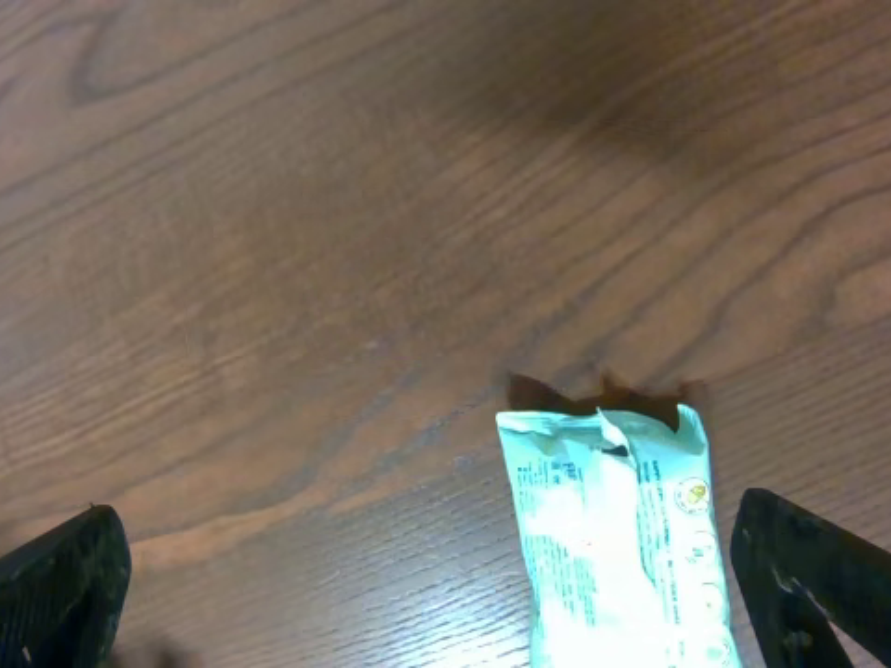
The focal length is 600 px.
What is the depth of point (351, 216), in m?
0.28
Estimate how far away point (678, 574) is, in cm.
21.3
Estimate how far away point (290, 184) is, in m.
0.29
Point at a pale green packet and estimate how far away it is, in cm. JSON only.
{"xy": [609, 475], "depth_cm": 21.8}
